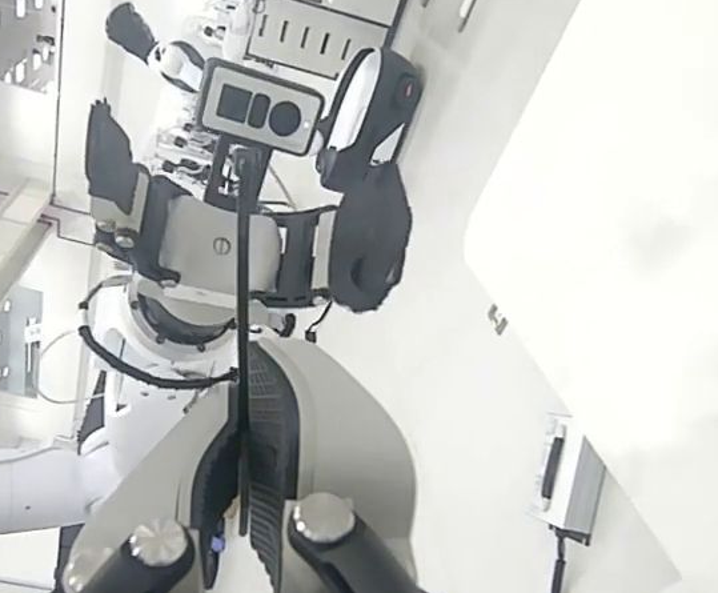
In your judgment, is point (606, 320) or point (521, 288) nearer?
point (606, 320)

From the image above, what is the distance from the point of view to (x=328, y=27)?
3491 millimetres

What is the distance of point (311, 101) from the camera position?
0.33 meters

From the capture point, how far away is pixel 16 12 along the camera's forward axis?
6.84m

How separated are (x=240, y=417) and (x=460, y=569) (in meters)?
1.82

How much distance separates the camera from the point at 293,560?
81 mm

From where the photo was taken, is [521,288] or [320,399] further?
[521,288]

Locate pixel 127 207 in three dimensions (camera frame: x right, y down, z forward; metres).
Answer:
(-0.097, -0.036, 0.236)

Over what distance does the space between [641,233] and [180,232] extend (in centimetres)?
34.6

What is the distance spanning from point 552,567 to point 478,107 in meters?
1.67

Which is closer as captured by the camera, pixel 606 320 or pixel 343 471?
pixel 343 471

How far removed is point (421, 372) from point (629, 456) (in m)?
1.89

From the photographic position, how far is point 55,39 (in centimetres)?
697.7

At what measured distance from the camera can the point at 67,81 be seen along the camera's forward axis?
714.3cm

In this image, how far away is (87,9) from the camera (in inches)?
274.71

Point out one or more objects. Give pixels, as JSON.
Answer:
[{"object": "thin black zip tie", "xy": [245, 301]}]

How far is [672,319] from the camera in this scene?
43.0 centimetres

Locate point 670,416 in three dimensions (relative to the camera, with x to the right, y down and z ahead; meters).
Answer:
(0.187, 0.079, 0.407)
